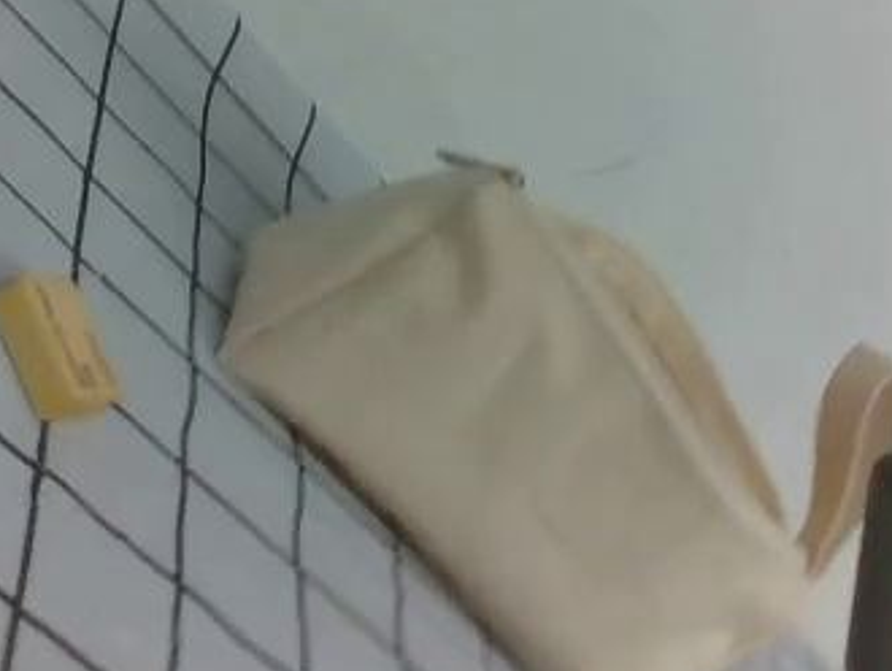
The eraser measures 2.4 cm across.
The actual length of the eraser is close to 3.8 cm.
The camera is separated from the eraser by 39.5 cm.
